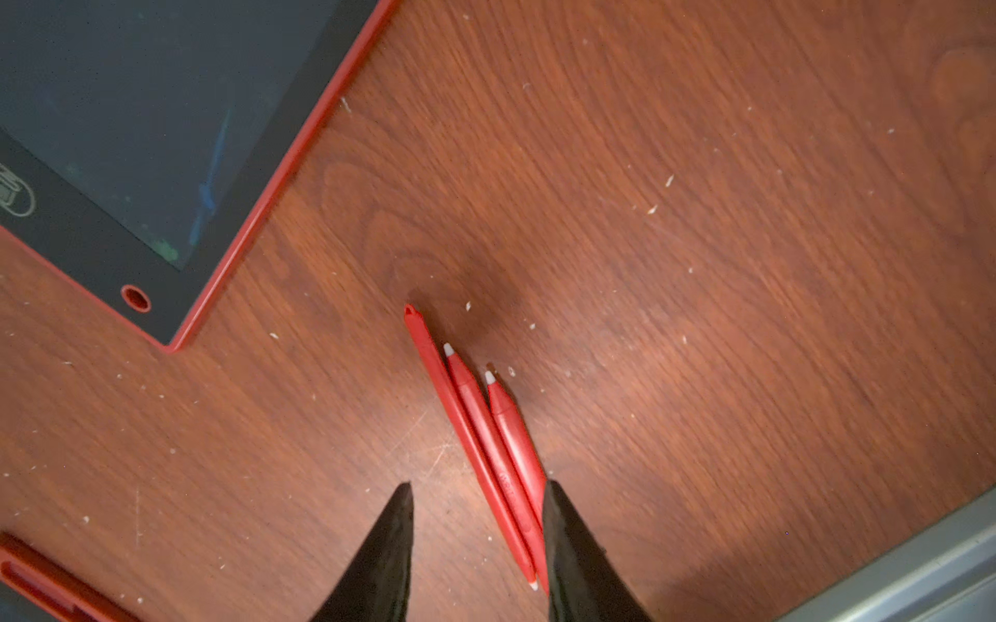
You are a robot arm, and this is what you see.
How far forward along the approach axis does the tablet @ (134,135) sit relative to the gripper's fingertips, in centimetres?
Close to 6.2 cm.
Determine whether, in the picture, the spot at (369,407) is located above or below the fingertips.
The spot at (369,407) appears above the fingertips in the picture.
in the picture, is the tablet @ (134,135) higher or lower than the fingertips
The tablet @ (134,135) is higher in the picture.
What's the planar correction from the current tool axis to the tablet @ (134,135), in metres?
The sideways and vertical offset from the gripper's axis to the tablet @ (134,135) is 0.116 m to the left and 0.084 m up.
